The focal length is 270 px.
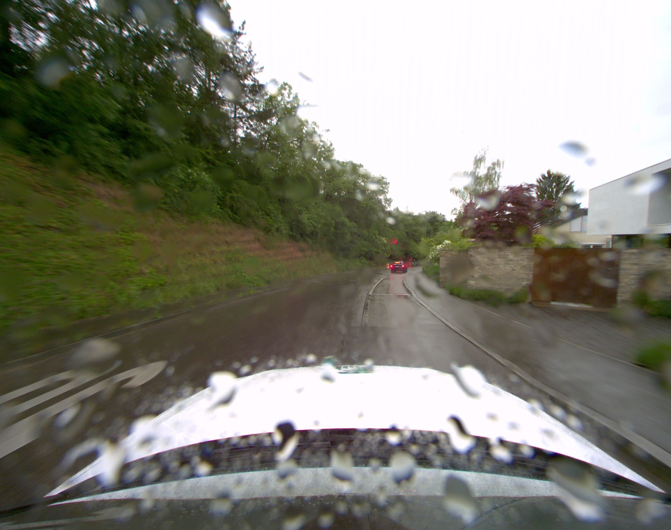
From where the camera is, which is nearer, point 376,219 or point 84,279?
point 84,279

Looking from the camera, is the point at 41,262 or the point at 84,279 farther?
the point at 84,279

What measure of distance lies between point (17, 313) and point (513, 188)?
47.7 feet

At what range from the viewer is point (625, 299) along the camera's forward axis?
8811 millimetres

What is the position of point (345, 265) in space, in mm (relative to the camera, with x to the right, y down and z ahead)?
(1480, -11, 37678)

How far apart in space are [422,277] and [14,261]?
22.1m

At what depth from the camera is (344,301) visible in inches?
421

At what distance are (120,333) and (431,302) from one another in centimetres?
889

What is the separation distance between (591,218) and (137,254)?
94.6ft

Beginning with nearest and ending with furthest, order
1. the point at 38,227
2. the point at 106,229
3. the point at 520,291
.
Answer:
1. the point at 38,227
2. the point at 106,229
3. the point at 520,291

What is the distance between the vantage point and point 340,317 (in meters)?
7.55

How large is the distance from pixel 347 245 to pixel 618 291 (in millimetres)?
33115

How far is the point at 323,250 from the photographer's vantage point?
32975 millimetres

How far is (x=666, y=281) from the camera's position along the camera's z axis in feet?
27.6

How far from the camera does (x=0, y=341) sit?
17.0ft

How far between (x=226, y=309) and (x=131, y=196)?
19.8 feet

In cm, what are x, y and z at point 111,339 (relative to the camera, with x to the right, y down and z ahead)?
(-446, 147, 567)

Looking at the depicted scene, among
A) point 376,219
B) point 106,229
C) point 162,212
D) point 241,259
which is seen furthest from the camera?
point 376,219

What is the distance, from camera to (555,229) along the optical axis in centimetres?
3099

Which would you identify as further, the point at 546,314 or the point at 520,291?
the point at 520,291

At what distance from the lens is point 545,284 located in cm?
981

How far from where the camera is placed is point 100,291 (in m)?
7.40

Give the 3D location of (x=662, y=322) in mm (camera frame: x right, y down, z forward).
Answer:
(4394, 757, 3554)
